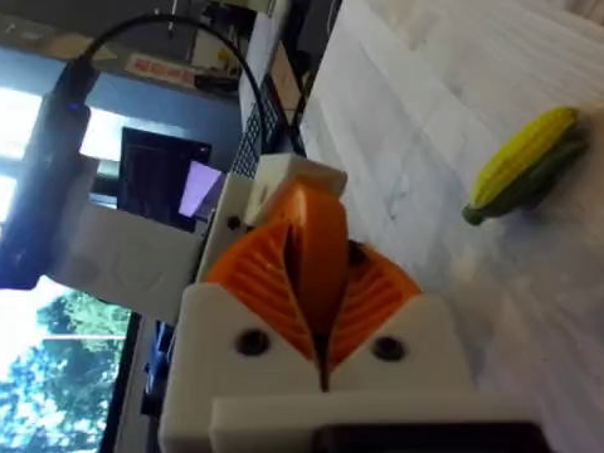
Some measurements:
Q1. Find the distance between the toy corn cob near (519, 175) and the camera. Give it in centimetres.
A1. roughly 27.4 centimetres

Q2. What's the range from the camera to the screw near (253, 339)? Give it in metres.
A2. roughly 0.145 metres

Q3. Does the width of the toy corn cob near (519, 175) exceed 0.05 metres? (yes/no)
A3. no

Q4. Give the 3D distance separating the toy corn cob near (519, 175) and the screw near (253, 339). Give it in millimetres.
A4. roughly 202 millimetres

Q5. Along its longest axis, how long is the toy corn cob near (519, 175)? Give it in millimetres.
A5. roughly 90 millimetres

